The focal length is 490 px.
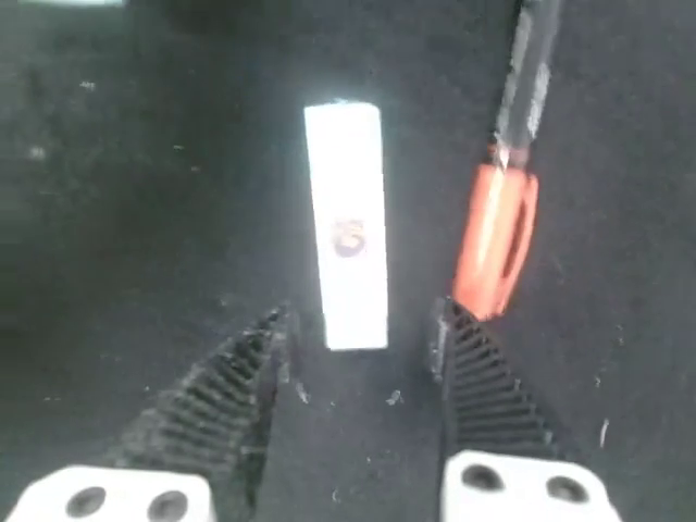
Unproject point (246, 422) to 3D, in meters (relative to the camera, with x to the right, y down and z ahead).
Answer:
(-0.018, 0.031, 0.091)

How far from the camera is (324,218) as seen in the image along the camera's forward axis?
0.132 meters

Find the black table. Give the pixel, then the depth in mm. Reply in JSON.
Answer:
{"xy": [132, 216], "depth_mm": 134}

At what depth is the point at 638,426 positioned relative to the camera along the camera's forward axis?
0.160m

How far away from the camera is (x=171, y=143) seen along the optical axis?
0.130 m

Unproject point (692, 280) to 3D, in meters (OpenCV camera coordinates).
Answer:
(0.104, 0.008, 0.147)

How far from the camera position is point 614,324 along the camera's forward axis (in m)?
0.150

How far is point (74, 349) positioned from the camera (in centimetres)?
14.3

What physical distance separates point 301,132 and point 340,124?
12 mm

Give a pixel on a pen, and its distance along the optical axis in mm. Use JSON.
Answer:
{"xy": [498, 234], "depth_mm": 135}

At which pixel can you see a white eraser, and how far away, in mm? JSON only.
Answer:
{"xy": [345, 223], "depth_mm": 132}

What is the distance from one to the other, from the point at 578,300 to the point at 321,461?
0.093 metres

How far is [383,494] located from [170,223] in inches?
4.26

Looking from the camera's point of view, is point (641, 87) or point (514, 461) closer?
point (514, 461)

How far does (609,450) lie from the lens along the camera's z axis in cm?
16.2

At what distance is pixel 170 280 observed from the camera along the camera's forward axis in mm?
139

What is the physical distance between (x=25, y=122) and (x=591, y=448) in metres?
0.192

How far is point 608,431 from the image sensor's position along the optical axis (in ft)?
0.525

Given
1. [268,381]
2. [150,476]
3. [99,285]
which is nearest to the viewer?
[150,476]

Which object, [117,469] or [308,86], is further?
[308,86]
